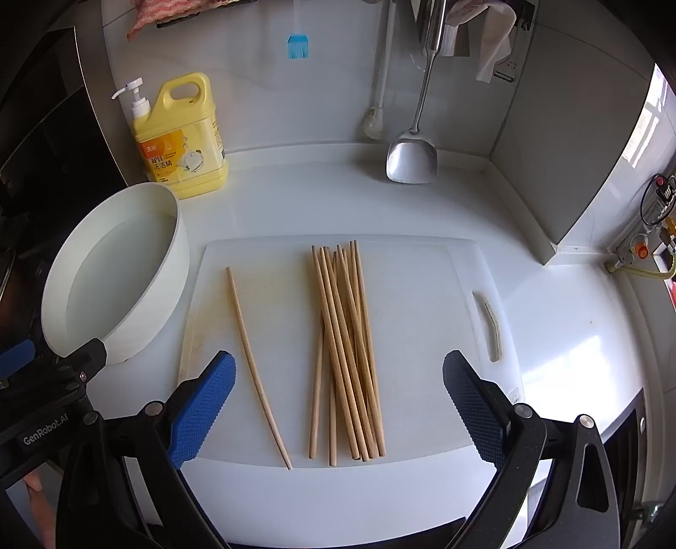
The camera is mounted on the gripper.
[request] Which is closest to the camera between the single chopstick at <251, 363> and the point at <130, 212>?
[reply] the single chopstick at <251, 363>
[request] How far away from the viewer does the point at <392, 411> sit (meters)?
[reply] 0.227 m
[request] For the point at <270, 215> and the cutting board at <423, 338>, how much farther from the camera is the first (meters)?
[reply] 0.099 m
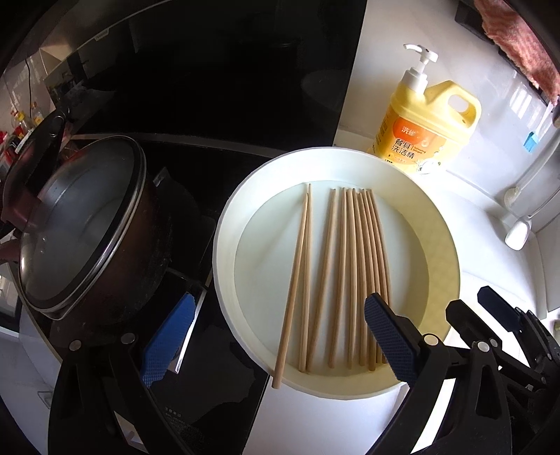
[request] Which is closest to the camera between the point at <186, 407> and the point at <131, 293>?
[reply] the point at <131, 293>
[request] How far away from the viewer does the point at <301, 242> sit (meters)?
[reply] 0.250 m
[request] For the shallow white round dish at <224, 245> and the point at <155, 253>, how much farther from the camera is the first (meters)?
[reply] 0.042 m
